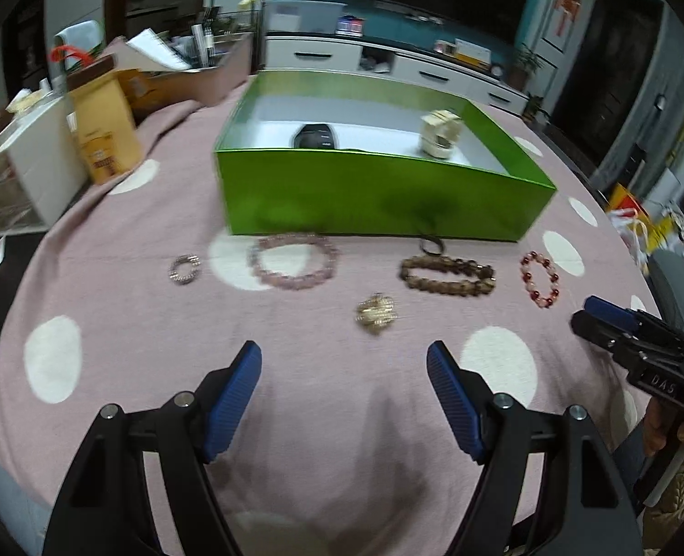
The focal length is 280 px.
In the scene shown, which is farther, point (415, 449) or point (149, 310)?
point (149, 310)

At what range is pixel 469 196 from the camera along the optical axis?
19.0 cm

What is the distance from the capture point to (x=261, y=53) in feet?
4.408

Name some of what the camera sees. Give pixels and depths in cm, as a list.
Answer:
- gold brooch (376, 313): 16.8 cm

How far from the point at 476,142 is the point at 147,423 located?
0.394 meters

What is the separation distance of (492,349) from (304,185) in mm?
171

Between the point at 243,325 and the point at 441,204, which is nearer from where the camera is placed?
the point at 243,325

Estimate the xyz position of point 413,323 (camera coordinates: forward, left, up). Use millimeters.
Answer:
(180, -47, -30)

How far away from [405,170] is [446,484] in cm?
19.5

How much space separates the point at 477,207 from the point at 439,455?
181mm

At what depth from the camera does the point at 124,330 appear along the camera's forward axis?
143mm

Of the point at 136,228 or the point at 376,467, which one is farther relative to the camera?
the point at 136,228

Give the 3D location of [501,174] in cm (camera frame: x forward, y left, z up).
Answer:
(17.3, -11.8, 7.6)

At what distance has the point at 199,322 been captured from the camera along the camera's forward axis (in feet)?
0.520

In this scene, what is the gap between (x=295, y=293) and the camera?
0.181m

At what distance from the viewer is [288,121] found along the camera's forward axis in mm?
313

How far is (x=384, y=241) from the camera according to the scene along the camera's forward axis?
218mm

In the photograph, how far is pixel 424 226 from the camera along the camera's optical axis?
8.47 inches
